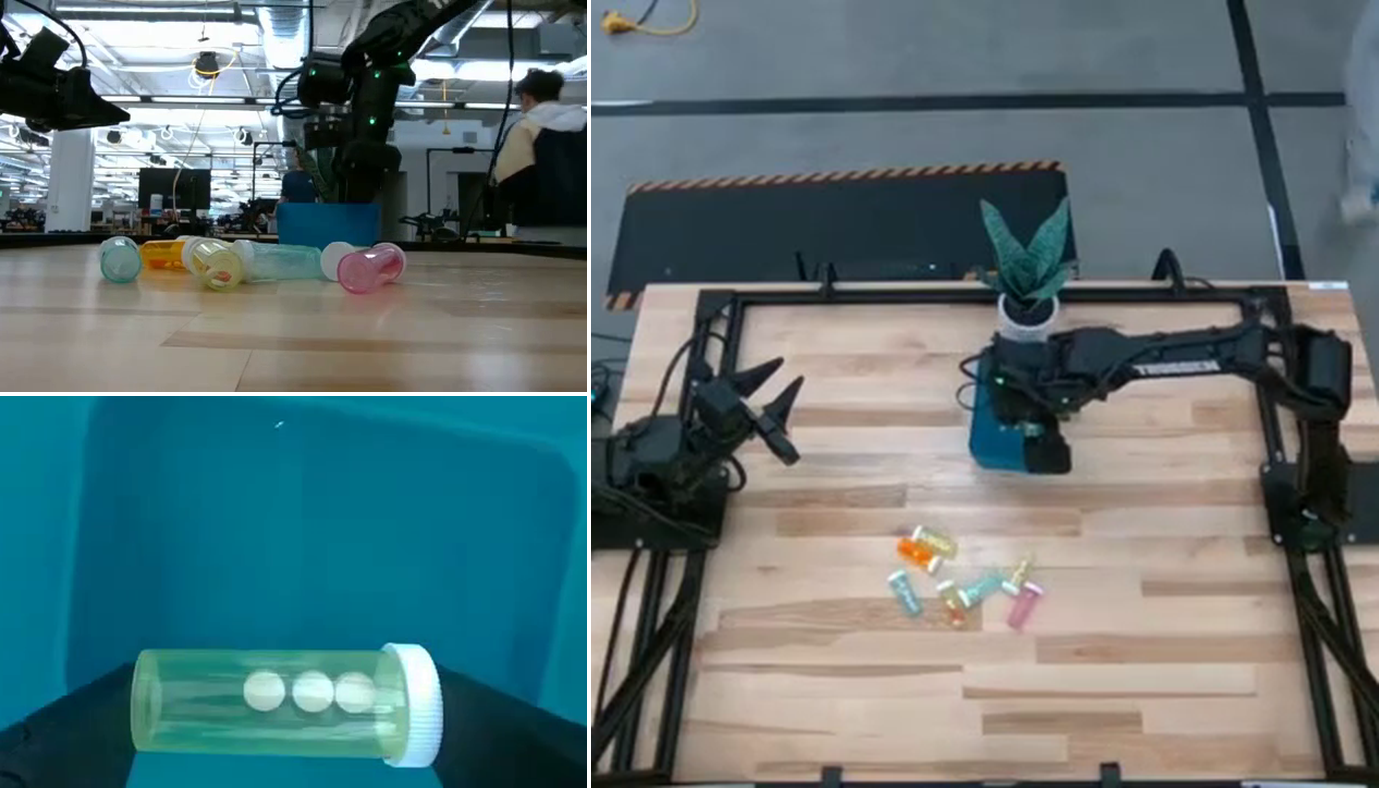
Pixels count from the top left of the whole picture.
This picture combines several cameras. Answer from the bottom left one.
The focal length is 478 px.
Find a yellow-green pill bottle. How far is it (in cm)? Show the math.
Position in the image: (276, 703)
Endpoints: (284, 754), (290, 652)
Size in the image = √((290 - 284)² + (754 - 652)²) = 102 px
Real size ≈ 2.1 cm
Distance = focal length × real size / size in the image = 478 × 2.1 / 102 = 9.8 cm
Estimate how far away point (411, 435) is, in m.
0.153
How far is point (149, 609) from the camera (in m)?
0.151
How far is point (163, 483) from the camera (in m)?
0.147
